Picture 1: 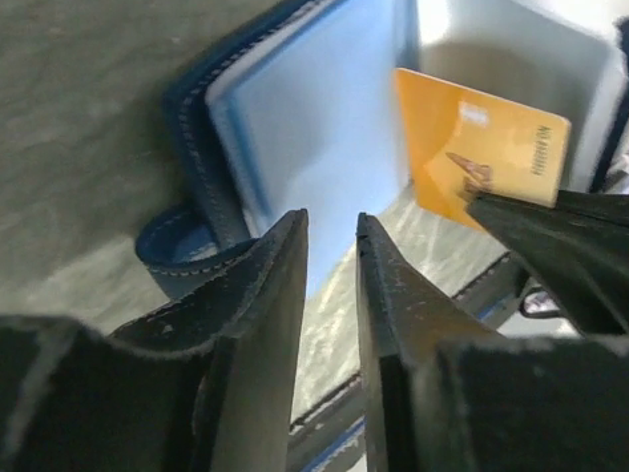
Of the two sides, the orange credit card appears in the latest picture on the right.
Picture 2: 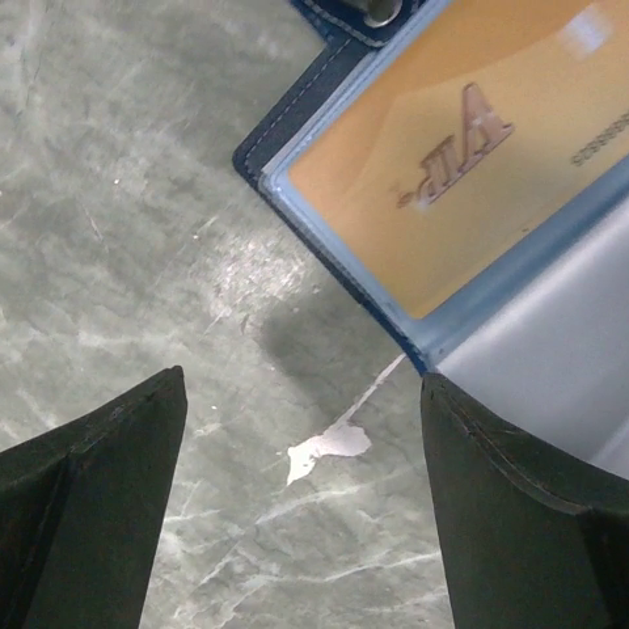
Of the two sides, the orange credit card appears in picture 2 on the right.
